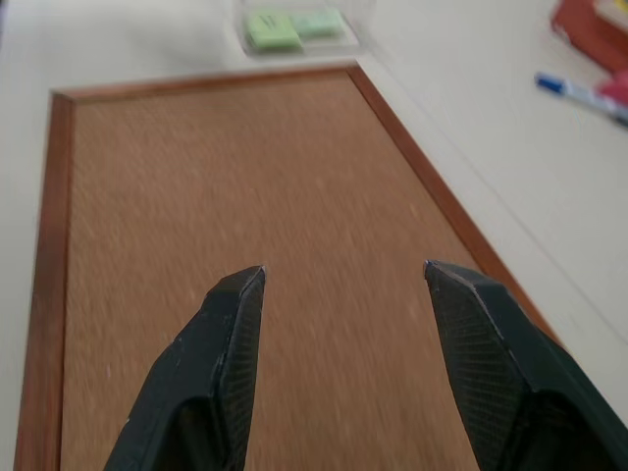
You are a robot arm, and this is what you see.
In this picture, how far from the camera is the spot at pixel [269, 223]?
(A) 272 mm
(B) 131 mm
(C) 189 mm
A
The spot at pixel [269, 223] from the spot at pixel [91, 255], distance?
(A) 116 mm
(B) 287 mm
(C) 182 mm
A
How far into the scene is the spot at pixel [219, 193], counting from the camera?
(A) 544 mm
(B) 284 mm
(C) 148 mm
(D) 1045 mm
B
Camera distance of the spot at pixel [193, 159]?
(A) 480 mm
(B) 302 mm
B
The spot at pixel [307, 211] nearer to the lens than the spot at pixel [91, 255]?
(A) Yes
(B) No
B
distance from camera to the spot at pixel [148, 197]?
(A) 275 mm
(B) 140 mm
A
